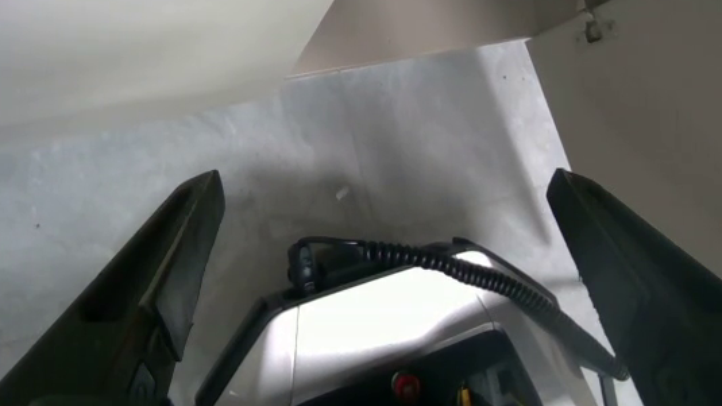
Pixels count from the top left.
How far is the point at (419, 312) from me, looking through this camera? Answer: Approx. 45.8 cm.
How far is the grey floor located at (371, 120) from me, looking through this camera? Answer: Approx. 68.6 cm.
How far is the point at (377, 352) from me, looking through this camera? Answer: Approx. 45.2 cm.
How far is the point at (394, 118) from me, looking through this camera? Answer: Approx. 69.8 cm.
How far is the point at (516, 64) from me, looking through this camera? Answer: Approx. 76.3 cm.
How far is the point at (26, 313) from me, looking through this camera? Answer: Approx. 54.6 cm.
